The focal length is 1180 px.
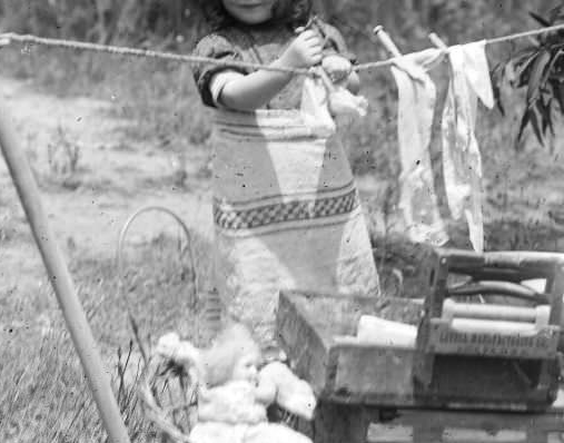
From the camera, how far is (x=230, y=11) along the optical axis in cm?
271

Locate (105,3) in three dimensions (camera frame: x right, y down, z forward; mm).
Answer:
(-1124, -1382, 7502)

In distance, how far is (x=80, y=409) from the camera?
2.66 meters

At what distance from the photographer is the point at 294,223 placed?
8.99ft

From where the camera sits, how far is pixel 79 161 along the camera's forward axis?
17.2 ft

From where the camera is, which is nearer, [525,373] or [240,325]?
[525,373]

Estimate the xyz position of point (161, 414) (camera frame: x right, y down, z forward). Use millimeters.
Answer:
(-216, 347, 2144)

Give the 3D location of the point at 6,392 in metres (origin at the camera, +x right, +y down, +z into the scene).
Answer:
(-0.64, 0.40, 2.77)

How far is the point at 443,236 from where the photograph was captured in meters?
2.51

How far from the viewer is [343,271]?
2.81 m

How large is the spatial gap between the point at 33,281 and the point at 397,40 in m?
4.01

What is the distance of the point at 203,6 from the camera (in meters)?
2.76

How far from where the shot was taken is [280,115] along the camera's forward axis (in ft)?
8.84

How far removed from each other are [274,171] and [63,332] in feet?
2.65

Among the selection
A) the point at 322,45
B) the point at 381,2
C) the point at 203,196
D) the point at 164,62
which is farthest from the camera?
the point at 381,2

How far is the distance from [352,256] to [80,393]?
0.70 metres

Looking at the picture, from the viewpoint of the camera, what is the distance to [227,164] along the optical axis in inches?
108

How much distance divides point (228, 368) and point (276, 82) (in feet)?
2.16

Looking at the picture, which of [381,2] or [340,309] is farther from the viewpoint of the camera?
[381,2]

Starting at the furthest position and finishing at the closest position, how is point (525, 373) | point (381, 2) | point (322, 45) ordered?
point (381, 2) → point (322, 45) → point (525, 373)

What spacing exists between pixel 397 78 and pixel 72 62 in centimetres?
430

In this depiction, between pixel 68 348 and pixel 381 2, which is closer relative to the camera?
pixel 68 348

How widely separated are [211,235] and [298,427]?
2.10 m
